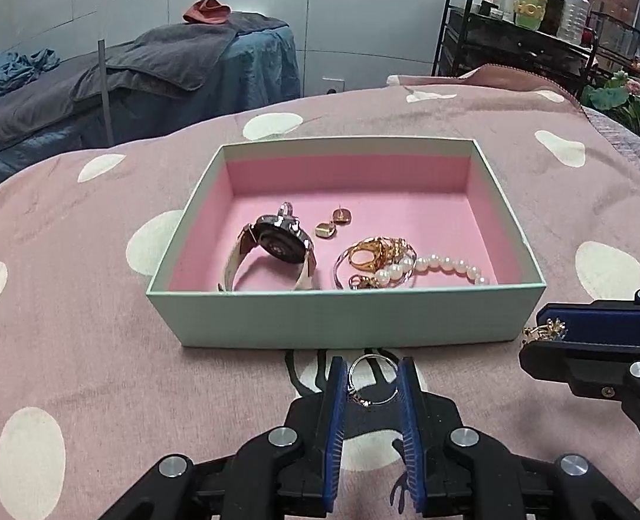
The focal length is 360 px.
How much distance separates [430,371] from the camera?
17.7 cm

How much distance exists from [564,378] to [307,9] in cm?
140.5

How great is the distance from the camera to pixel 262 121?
1.310 feet

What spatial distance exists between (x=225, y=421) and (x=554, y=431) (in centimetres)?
16.7

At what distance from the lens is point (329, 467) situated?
0.073 metres

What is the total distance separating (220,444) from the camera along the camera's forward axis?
0.507 feet

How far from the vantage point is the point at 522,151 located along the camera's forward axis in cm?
31.8

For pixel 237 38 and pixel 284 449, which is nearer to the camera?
pixel 284 449

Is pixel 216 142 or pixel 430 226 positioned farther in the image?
pixel 216 142

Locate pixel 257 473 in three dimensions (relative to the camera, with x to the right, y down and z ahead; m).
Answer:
(-0.015, 0.045, 0.068)

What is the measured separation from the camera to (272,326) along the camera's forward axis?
17.9cm

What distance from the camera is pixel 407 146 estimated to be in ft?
0.854

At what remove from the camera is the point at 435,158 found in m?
0.264

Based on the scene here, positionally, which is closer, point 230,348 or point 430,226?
point 230,348

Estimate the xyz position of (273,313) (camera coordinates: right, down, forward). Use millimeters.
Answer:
(-23, 26, 172)

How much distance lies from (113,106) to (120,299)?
0.688m

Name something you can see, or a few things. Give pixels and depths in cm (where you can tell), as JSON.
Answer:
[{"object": "black cart", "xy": [512, 34], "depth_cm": 64.7}, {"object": "red cloth", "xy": [206, 10], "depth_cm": 70.8}, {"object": "silver ring", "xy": [371, 374]}, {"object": "box", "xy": [347, 315], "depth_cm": 17.0}, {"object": "massage bed", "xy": [164, 69], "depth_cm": 65.9}, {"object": "pink bedspread", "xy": [75, 306], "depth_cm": 21.4}]

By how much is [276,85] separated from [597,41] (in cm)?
86.7
